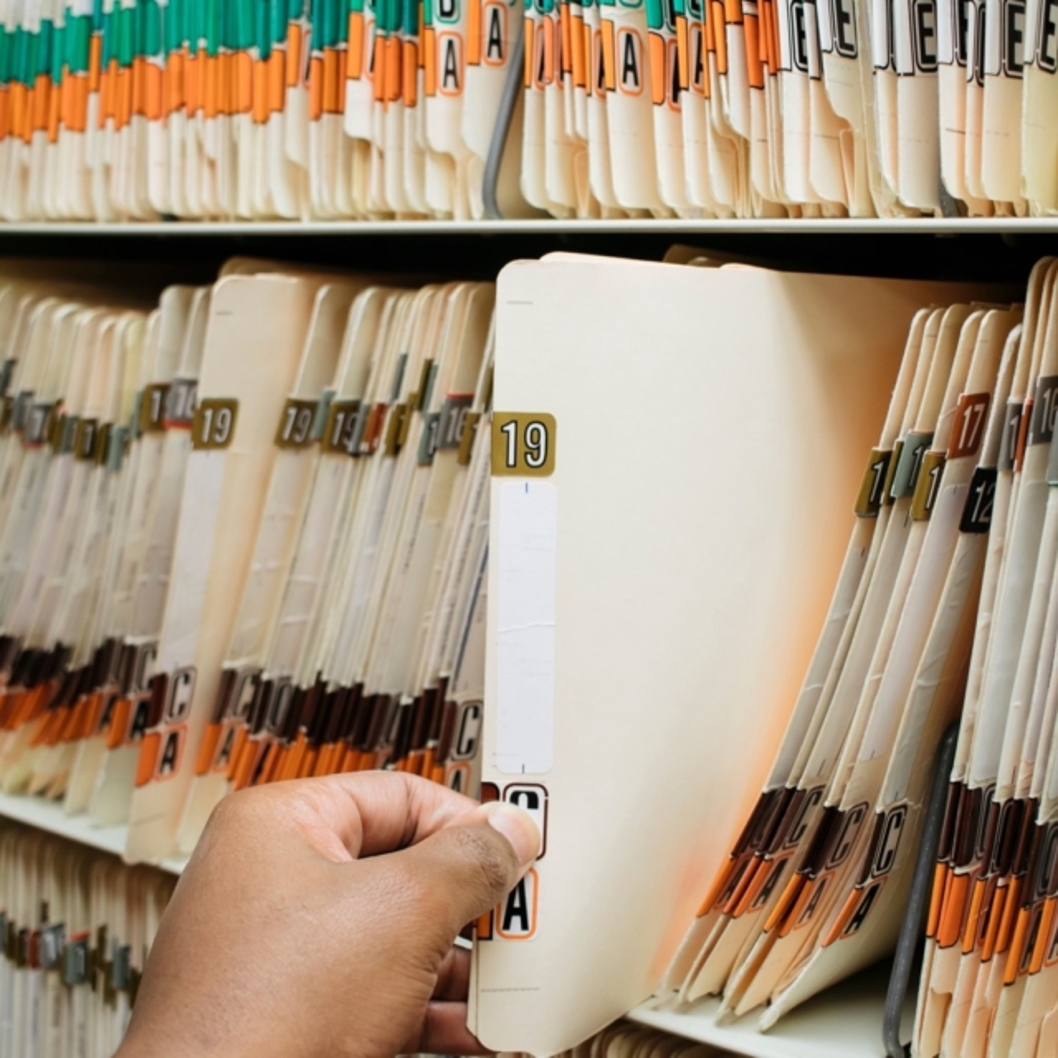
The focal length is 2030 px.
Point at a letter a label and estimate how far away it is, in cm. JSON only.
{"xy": [519, 911], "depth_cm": 63.8}
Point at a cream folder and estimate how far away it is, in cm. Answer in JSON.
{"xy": [657, 590], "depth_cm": 65.3}
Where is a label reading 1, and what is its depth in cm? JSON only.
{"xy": [910, 463], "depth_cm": 66.4}
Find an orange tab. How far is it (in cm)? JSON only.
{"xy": [954, 910], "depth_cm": 65.0}
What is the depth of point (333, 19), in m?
0.793
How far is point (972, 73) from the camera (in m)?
0.645
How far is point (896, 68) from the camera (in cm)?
65.9
